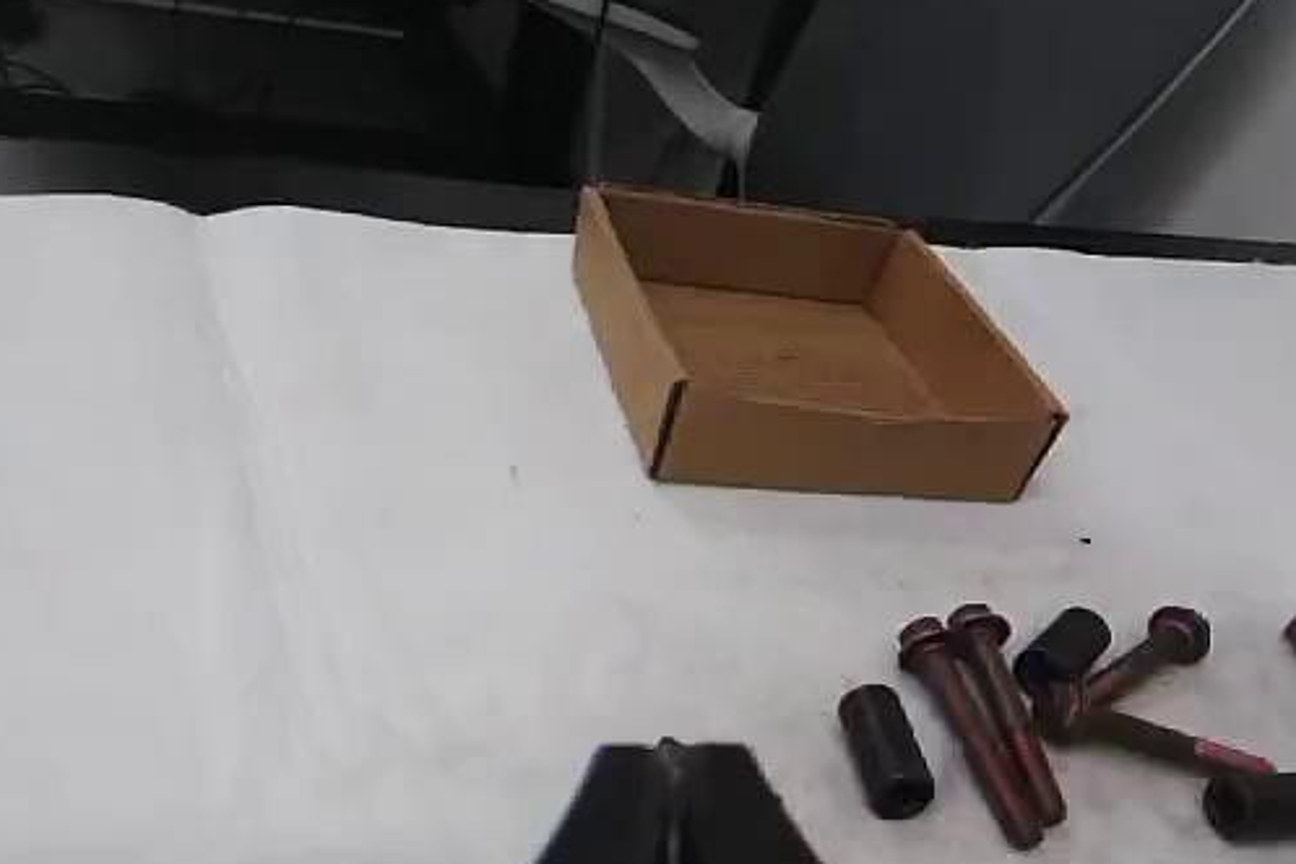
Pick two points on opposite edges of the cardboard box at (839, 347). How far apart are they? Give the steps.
Actual size ≈ 16.5 cm
Opposite edges: (593, 330), (1026, 361)
Size in pixels = √((1026 − 593)² + (361 − 330)²) = 434 px
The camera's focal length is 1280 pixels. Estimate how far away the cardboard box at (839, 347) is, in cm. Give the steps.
Depth = focal length × actual size ÷ size in pixels = 1280 × 16.5 ÷ 434 = 48.7 cm
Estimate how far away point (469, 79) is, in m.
2.574
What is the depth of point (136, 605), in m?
0.321
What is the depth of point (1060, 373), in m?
0.578
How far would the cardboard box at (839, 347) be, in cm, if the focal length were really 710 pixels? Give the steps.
Depth = focal length × actual size ÷ size in pixels = 710 × 16.5 ÷ 434 = 27.0 cm
